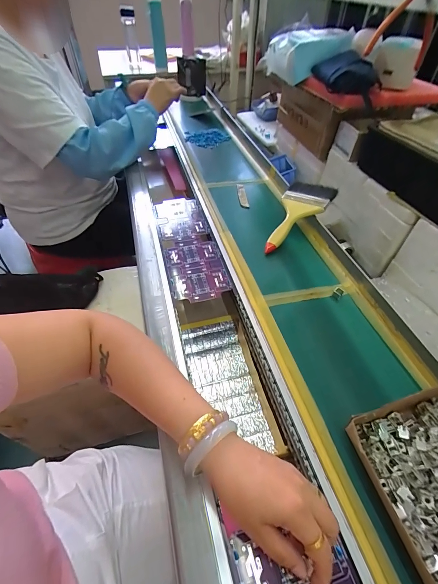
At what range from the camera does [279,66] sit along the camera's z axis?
755mm

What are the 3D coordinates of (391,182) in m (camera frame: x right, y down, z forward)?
(0.334, -0.212, 0.563)

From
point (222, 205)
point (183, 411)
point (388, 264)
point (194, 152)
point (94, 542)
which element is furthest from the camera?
point (194, 152)

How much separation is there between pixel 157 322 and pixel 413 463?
1.159 feet

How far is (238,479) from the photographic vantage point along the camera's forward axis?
25.0cm

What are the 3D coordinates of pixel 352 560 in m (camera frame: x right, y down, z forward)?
(0.128, 0.256, 0.276)

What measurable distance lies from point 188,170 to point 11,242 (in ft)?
4.48

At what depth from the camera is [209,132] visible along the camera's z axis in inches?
34.90

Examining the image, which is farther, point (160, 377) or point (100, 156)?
point (100, 156)

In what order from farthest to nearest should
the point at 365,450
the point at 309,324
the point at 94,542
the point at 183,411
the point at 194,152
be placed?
the point at 194,152 → the point at 309,324 → the point at 94,542 → the point at 365,450 → the point at 183,411

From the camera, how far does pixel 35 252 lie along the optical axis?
41.14 inches

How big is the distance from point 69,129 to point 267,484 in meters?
0.78

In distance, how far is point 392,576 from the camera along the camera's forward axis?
0.853ft

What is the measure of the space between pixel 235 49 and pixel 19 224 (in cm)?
114.9

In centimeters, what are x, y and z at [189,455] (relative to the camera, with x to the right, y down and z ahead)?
(-2.7, 14.9, 26.4)

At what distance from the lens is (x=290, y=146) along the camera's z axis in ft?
2.84

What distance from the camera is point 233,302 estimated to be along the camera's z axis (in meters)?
0.56

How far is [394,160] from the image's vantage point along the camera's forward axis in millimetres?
545

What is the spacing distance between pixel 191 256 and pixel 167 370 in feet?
0.96

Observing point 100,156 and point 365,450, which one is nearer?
point 365,450

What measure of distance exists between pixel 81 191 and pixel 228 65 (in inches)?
37.79

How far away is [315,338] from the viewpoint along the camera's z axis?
1.494 feet

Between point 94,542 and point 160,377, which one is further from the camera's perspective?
point 94,542
